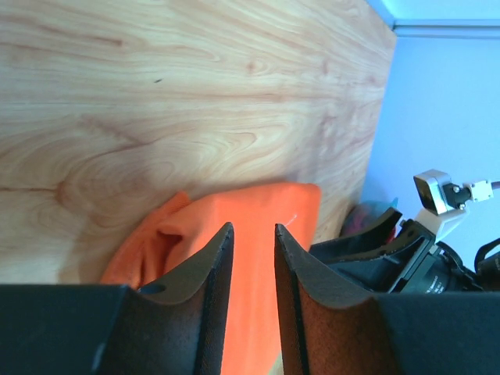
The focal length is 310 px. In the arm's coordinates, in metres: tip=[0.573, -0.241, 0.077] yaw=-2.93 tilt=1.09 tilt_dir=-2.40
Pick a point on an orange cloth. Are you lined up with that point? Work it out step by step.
Orange cloth: pixel (181, 226)
Where the gripper would land if lowered vertically: (188, 211)
Gap right in the picture ~ -0.013 m
Gap up in the picture ~ -0.002 m
Picture right, in the arm's axes = (cos(yaw), sin(yaw)) = (cos(-2.93), sin(-2.93)) = (-0.978, -0.210)
Picture up, in the arm's axes = (-sin(yaw), cos(yaw)) = (0.210, -0.978)
Move = gap right * picture right + gap up * picture up = -0.013 * (-0.978, -0.210) + (-0.002) * (0.210, -0.978) = (0.012, 0.005) m
Goal = tip + move = (0.573, -0.241) + (0.012, 0.005) = (0.585, -0.236) m
Distance to move = sqrt(0.012**2 + 0.005**2) = 0.013 m
Lined up (within 0.02 m)? 0.013 < 0.02, so yes
